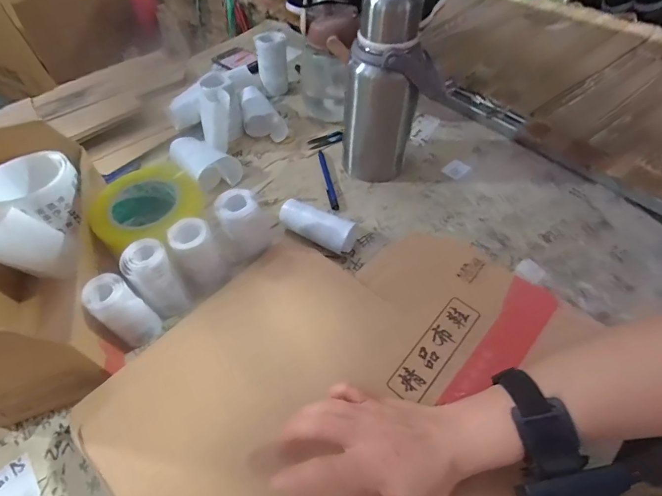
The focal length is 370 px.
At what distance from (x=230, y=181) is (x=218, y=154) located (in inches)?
1.88

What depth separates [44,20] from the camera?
1.79 m

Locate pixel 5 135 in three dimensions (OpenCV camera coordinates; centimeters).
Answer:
(-41.3, -14.2, 44.7)

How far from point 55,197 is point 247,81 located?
434 millimetres

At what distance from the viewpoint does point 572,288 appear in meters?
0.49

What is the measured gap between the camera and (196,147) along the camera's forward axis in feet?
1.92

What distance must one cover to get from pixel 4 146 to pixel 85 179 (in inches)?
4.26

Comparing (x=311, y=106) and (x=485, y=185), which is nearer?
(x=485, y=185)

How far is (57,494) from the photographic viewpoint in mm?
316

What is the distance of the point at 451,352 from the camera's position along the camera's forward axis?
37.2cm

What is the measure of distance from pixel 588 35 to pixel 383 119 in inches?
29.14

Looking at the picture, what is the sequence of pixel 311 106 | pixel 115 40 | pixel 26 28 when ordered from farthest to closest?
1. pixel 115 40
2. pixel 26 28
3. pixel 311 106

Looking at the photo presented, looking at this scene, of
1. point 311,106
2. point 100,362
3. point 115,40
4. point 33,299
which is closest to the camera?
point 100,362

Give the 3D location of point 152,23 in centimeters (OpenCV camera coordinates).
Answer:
(-107.5, -134.4, 217.9)

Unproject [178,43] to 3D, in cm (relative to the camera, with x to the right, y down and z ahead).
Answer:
(-88.1, -117.1, 209.9)

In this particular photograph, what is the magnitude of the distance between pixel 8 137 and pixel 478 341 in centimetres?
61.0

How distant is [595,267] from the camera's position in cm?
50.4

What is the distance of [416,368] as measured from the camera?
1.191 feet

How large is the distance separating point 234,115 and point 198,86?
8.1 centimetres

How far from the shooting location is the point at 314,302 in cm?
40.2

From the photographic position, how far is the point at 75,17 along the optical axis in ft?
6.46

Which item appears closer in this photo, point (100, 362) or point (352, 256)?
point (100, 362)
